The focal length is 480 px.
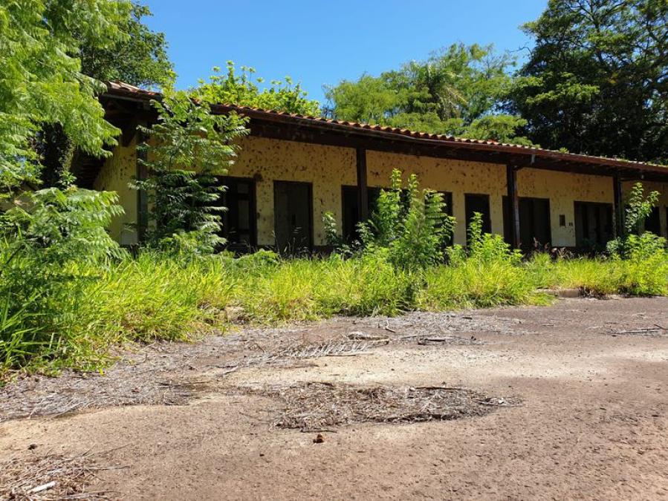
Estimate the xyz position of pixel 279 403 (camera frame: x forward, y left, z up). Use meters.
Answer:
(2.30, 0.26, -0.73)

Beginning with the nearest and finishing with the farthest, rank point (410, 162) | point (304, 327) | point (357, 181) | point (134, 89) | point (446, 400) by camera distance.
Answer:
point (446, 400) → point (304, 327) → point (134, 89) → point (357, 181) → point (410, 162)

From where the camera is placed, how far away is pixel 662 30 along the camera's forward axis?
20734 millimetres

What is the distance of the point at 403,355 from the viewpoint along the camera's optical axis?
3.38m

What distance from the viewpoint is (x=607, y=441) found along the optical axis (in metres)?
1.78

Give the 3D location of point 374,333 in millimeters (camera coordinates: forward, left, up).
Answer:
(4344, -371, -755)

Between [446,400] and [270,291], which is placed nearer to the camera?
[446,400]

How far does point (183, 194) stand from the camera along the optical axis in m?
6.38

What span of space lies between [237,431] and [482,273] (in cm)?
555

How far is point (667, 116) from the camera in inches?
803

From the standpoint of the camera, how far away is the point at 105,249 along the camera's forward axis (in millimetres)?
3264

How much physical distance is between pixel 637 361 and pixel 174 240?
16.3 ft

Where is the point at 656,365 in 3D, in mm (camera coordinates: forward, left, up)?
(3008, -2025, -723)

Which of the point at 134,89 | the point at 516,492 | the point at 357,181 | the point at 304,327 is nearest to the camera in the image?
the point at 516,492

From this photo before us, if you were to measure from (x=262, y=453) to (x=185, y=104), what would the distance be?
18.8ft

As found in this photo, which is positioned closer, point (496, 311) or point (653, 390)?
point (653, 390)

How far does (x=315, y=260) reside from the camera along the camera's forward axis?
727 cm

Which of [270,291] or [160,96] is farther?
[160,96]

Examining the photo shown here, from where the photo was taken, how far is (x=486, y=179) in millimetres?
12578

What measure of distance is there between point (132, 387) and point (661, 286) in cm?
850

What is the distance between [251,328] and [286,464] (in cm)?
303

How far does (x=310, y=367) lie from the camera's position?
307cm

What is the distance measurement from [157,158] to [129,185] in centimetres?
168
